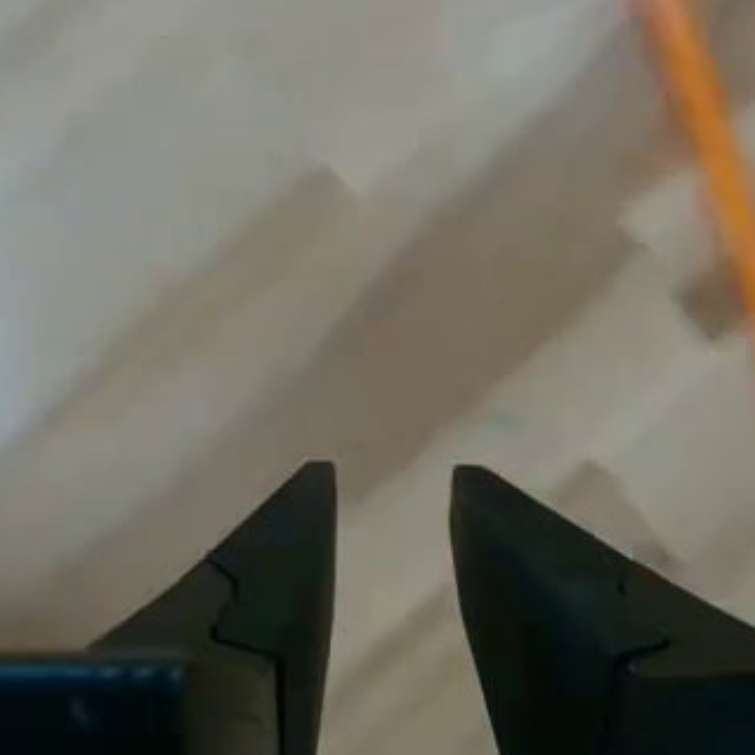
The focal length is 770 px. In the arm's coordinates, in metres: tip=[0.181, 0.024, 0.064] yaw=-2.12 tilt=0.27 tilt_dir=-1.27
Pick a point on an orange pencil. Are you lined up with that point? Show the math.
Orange pencil: pixel (727, 197)
Going straight down, the gripper lands at: (324, 408)
Offset right in the picture: about 0.099 m
Offset up in the picture: about 0.050 m
Picture right, in the arm's axes = (cos(yaw), sin(yaw)) = (cos(-2.12), sin(-2.12)) = (-0.522, -0.853)
Picture up, in the arm's axes = (-sin(yaw), cos(yaw)) = (0.853, -0.522)
Move = offset right * picture right + offset up * picture up = 0.099 * (-0.522, -0.853) + 0.050 * (0.853, -0.522) = (-0.009, -0.111) m
Target = tip + move = (0.181, 0.024) + (-0.009, -0.111) = (0.172, -0.087) m
Length of the move = sqrt((-0.009)^2 + (-0.111)^2) = 0.111 m
Lined up (within 0.02 m)? 0.111 >= 0.02, so no
